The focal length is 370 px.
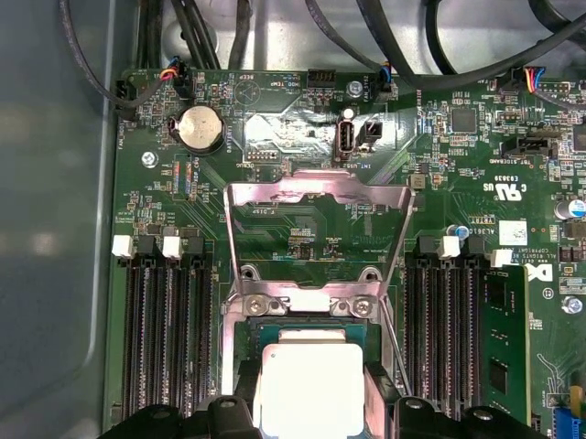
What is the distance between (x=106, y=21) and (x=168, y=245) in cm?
10.6

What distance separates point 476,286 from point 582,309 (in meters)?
0.05

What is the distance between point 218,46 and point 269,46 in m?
0.03

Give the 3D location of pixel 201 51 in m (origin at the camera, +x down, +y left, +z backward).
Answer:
(-0.087, 0.045, -0.182)

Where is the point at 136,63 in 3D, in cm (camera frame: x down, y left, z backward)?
(-8.1, 7.8, -18.2)

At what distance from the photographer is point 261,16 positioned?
187 millimetres

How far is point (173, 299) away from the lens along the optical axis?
160 millimetres

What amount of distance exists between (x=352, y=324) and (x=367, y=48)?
0.450 feet

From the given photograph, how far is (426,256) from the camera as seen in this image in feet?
0.50

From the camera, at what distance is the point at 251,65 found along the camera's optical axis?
0.19 m

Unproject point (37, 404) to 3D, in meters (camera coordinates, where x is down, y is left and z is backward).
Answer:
(0.062, 0.086, -0.122)

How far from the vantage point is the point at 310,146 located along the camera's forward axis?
0.554 ft

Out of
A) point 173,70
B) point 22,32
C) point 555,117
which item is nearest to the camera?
point 22,32

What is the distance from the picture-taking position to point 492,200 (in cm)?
16.8

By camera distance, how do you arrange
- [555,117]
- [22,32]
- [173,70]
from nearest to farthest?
[22,32], [173,70], [555,117]

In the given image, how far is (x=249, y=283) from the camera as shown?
0.16 m

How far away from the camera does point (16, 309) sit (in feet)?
0.37

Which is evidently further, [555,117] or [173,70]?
[555,117]

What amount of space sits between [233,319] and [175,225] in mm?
50

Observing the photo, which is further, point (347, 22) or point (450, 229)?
point (347, 22)

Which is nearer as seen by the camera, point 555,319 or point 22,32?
point 22,32

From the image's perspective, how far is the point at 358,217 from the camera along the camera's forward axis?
0.547 feet

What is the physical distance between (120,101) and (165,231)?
0.06 metres
